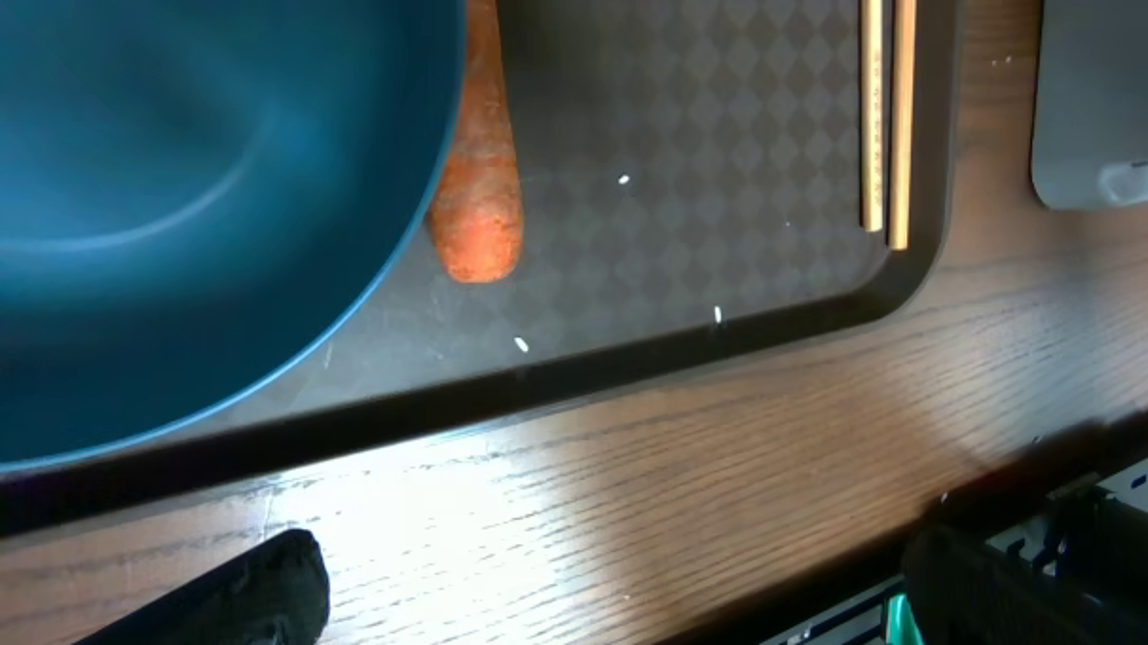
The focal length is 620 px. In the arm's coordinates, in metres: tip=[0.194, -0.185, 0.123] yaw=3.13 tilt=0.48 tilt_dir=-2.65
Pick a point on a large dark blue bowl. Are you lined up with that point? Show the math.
Large dark blue bowl: at (224, 126)
Where the gripper would land: (449, 360)
Gap right in the picture ~ -0.059 m
Gap up in the picture ~ 0.073 m
Picture right, in the arm's axes = (cos(yaw), sin(yaw)) = (cos(3.13), sin(3.13)) = (-1.000, 0.012)
Picture up, in the arm's axes = (-sin(yaw), cos(yaw)) = (-0.012, -1.000)
Move = gap right * picture right + gap up * picture up = -0.059 * (-1.000, 0.012) + 0.073 * (-0.012, -1.000) = (0.058, -0.074) m
New position = tip + move = (0.194, -0.185) + (0.058, -0.074) = (0.252, -0.259) m
Distance to move = sqrt(0.058**2 + (-0.074)**2) = 0.094 m
Lined up (within 0.02 m)? 0.094 >= 0.02, so no
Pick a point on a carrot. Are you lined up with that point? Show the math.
Carrot: at (479, 200)
Where the gripper would land: (449, 360)
Gap right in the picture ~ 0.005 m
Gap up in the picture ~ 0.054 m
Picture right, in the arm's axes = (cos(yaw), sin(yaw)) = (cos(3.13), sin(3.13)) = (-1.000, 0.012)
Picture up, in the arm's axes = (-sin(yaw), cos(yaw)) = (-0.012, -1.000)
Move = gap right * picture right + gap up * picture up = 0.005 * (-1.000, 0.012) + 0.054 * (-0.012, -1.000) = (-0.006, -0.054) m
New position = tip + move = (0.194, -0.185) + (-0.006, -0.054) = (0.188, -0.239) m
Distance to move = sqrt((-0.006)**2 + (-0.054)**2) = 0.054 m
Lined up (within 0.02 m)? 0.054 >= 0.02, so no
